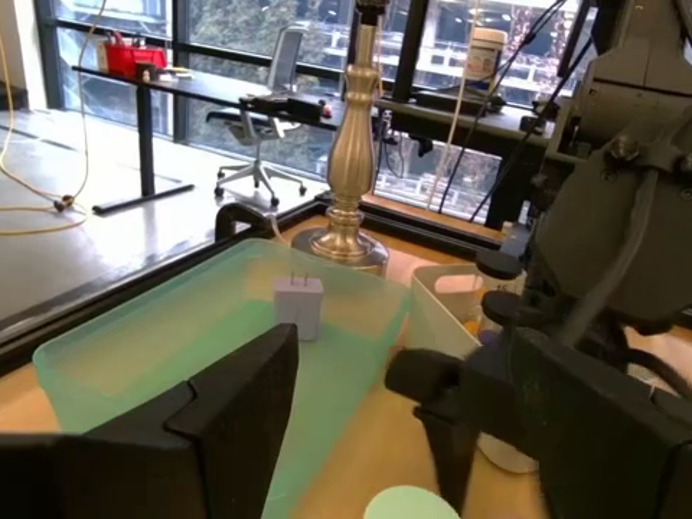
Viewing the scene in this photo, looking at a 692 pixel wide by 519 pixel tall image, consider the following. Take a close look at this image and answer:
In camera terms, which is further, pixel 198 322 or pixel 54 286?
pixel 54 286

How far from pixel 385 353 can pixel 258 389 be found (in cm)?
34.5

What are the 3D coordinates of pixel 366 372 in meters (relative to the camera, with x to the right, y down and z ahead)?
(0.019, 0.104, 0.426)

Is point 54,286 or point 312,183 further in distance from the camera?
point 312,183

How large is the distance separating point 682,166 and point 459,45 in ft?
10.832

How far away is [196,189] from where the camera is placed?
329.3 centimetres

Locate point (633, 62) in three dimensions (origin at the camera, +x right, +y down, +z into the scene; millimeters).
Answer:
(155, -106, 245)

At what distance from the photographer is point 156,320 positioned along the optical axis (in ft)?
1.261

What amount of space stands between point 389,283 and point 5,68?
16.322 feet

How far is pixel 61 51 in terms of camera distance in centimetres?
416.6

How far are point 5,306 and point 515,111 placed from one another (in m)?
1.959

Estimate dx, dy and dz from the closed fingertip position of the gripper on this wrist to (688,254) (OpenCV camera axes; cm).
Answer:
(10.8, -2.2, 5.2)

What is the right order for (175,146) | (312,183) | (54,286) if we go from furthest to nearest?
(175,146) > (312,183) > (54,286)

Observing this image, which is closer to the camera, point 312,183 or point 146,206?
point 146,206

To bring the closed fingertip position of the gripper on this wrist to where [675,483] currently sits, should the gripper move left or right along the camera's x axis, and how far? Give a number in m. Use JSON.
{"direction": "right", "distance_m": 0.027}

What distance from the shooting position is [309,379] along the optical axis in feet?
1.338

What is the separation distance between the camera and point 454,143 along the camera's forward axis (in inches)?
43.76

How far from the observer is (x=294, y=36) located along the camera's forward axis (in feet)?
10.076

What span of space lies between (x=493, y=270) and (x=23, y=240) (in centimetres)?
253.4

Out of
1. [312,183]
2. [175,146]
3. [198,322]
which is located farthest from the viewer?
[175,146]

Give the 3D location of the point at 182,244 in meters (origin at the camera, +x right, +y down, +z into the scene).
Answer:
(-0.873, -0.081, 2.517)

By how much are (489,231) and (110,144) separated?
12.346 feet

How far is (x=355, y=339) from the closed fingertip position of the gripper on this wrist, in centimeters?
37.1

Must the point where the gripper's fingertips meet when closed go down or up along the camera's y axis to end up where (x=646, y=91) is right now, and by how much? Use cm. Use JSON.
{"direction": "up", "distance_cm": 10.7}

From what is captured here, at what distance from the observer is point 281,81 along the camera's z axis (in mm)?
3094

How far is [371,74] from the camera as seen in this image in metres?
0.502

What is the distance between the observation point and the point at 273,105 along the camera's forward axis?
2.122 meters
